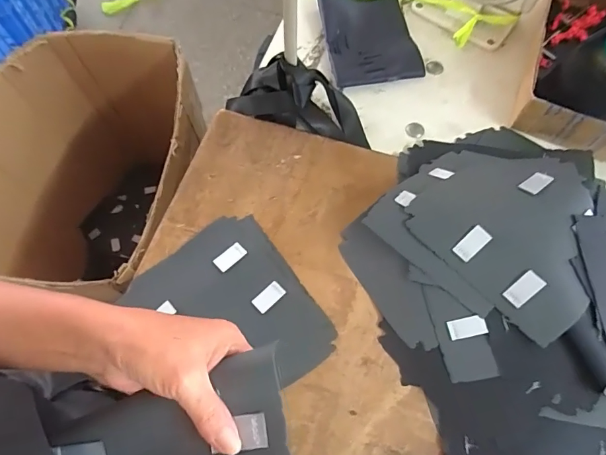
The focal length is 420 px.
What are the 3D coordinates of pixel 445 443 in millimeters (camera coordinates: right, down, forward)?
(146, 222, 411)

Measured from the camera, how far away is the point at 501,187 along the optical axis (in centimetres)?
46.6

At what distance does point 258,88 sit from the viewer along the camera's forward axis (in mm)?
582

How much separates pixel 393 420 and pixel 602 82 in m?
0.452

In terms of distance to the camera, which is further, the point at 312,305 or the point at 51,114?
the point at 51,114

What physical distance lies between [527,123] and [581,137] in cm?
6.8

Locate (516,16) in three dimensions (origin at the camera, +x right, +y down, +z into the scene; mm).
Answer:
(310, -304, 632)

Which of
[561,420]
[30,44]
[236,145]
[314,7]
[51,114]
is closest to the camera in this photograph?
[561,420]

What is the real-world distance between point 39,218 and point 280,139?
1.063 metres

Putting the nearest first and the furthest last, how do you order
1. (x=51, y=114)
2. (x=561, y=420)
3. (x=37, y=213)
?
(x=561, y=420)
(x=51, y=114)
(x=37, y=213)

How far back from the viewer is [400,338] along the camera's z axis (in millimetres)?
452

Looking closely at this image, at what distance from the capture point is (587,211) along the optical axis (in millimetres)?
452

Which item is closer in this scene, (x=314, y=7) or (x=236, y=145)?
(x=236, y=145)

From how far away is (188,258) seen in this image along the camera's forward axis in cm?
49.6

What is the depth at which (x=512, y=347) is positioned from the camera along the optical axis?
0.416 m

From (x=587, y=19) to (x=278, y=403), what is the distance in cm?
75.0

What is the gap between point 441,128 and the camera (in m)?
0.588

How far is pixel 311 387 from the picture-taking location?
438 mm

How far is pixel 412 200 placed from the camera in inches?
18.43

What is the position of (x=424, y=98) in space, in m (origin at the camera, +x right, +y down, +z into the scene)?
(0.174, -0.183, 0.616)

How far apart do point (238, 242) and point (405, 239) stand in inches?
7.70

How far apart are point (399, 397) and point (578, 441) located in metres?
0.175

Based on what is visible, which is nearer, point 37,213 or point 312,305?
point 312,305
